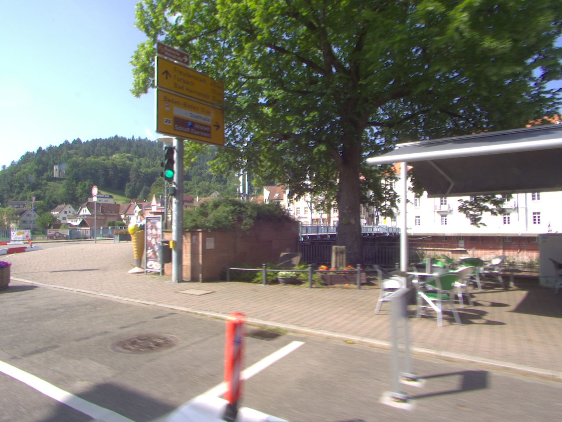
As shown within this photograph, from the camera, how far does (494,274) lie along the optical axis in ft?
29.1

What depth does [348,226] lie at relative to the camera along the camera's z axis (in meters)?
10.8

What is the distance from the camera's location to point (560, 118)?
903cm

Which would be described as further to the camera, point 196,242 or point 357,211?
point 357,211

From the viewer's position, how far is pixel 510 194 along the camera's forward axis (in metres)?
9.72

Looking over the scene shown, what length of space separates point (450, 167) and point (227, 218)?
242 inches

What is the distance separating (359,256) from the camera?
1068 centimetres

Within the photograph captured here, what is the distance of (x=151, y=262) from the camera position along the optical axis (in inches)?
407

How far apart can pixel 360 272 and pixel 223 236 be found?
13.0ft

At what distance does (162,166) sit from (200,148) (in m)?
2.63

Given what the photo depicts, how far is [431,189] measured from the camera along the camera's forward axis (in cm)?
1019

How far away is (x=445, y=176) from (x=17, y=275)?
12.4 m

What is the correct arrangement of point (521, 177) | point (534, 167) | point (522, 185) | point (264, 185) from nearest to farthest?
point (534, 167), point (521, 177), point (522, 185), point (264, 185)

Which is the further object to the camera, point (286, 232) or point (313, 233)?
point (313, 233)

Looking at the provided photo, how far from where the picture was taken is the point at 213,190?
1114cm

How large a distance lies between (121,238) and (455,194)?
18.3 meters

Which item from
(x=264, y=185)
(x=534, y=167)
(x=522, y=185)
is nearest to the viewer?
(x=534, y=167)

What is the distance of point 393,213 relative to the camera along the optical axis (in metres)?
13.1

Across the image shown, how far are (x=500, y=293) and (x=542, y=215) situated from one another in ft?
171

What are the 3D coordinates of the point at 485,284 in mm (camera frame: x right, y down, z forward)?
(5287, 1825, 8969)

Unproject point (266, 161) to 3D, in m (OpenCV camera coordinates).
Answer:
(-0.65, -2.06, 15.09)

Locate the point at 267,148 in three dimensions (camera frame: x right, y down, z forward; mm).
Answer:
(-506, -2217, 12843)

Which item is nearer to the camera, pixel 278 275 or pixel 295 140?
pixel 278 275
